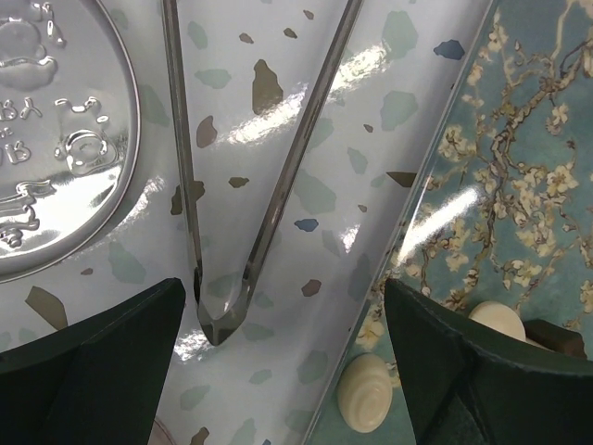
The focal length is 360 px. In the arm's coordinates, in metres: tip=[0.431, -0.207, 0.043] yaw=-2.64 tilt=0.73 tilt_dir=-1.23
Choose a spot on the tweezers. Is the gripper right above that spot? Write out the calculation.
Tweezers: pixel (217, 329)
Going straight down, the gripper lands at: (277, 269)
Gap right in the picture ~ -0.029 m
Gap up in the picture ~ -0.028 m
Picture right, in the arm's axes = (cos(yaw), sin(yaw)) = (cos(-2.64), sin(-2.64)) = (-0.877, -0.481)
Picture up, in the arm's axes = (-sin(yaw), cos(yaw)) = (0.481, -0.877)
Move = gap right * picture right + gap up * picture up = -0.029 * (-0.877, -0.481) + (-0.028) * (0.481, -0.877) = (0.012, 0.039) m
Goal = tip + move = (0.431, -0.207) + (0.012, 0.039) = (0.443, -0.168) m
Length of the move = sqrt(0.012**2 + 0.039**2) = 0.041 m
Lined up (within 0.02 m)? 0.041 >= 0.02, so no
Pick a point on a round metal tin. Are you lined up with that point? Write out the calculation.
Round metal tin: pixel (69, 92)
Going straight down, the gripper lands at: (277, 269)
Gap right in the picture ~ -0.086 m
Gap up in the picture ~ 0.079 m
Picture right, in the arm's axes = (cos(yaw), sin(yaw)) = (cos(-2.64), sin(-2.64)) = (-0.877, -0.481)
Picture up, in the arm's axes = (-sin(yaw), cos(yaw)) = (0.481, -0.877)
Move = gap right * picture right + gap up * picture up = -0.086 * (-0.877, -0.481) + 0.079 * (0.481, -0.877) = (0.113, -0.028) m
Goal = tip + move = (0.431, -0.207) + (0.113, -0.028) = (0.544, -0.235) m
Length of the move = sqrt(0.113**2 + (-0.028)**2) = 0.116 m
Lined up (within 0.02 m)? 0.116 >= 0.02, so no
